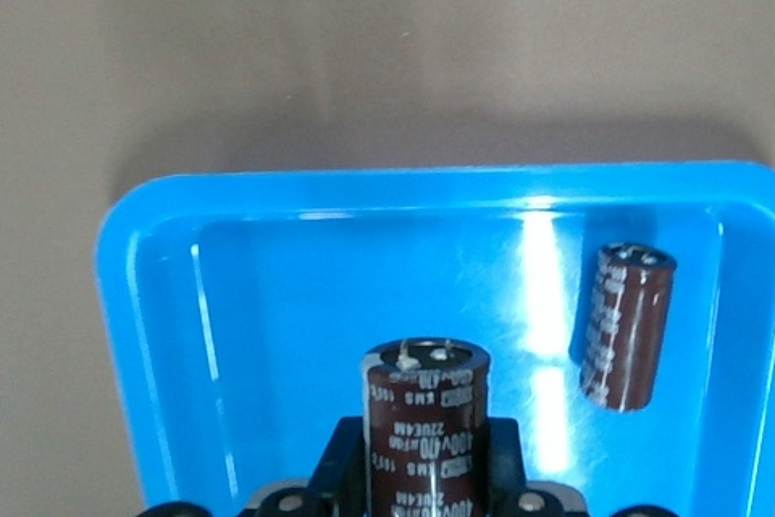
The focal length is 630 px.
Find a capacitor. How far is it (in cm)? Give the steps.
Location: (425, 427)
Edges: (368, 454), (486, 454)
Size in the image = 486 - 368 = 118 px
Actual size ≈ 2.7 cm
Depth = focal length × actual size / size in the image = 630 × 2.7 / 118 = 14.4 cm
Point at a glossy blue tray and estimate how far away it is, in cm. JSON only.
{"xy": [251, 286], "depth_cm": 25.7}
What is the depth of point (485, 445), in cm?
14.4
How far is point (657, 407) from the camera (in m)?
0.280
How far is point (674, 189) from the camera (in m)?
0.216
